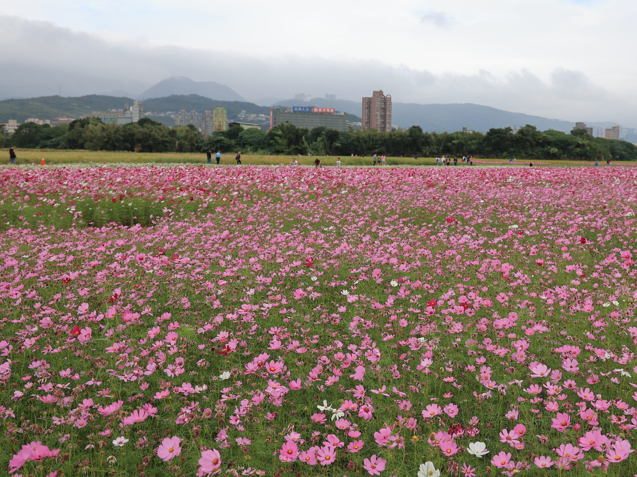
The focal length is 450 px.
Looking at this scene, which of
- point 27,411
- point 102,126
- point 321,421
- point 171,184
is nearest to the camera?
point 321,421

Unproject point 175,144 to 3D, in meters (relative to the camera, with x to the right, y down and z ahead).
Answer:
(-23.46, -15.95, 78.47)

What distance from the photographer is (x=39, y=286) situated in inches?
286

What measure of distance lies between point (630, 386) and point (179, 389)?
13.2 feet

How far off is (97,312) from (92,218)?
783 cm

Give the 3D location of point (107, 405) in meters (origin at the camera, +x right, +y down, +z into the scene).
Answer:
(-1.64, 1.31, 3.96)

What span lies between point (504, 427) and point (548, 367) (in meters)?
1.04

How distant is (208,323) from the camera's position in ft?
18.5

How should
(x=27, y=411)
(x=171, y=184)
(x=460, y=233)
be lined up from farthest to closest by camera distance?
(x=171, y=184) > (x=460, y=233) > (x=27, y=411)

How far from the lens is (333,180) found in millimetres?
17460

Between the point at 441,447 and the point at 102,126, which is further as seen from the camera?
the point at 102,126

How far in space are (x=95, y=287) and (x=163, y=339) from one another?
2353mm

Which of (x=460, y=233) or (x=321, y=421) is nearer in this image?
(x=321, y=421)

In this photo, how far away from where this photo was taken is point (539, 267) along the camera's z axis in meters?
7.38

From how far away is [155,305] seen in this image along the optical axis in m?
6.43

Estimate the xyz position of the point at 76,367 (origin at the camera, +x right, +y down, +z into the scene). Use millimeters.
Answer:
(-2353, 1264, 4960)

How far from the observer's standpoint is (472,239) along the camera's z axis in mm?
9301

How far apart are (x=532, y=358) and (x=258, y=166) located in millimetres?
25349

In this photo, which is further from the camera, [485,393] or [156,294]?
[156,294]

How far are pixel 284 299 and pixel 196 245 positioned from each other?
3.63 meters

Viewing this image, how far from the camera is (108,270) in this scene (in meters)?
7.74

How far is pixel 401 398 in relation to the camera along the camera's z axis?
3.95 meters

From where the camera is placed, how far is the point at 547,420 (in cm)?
364
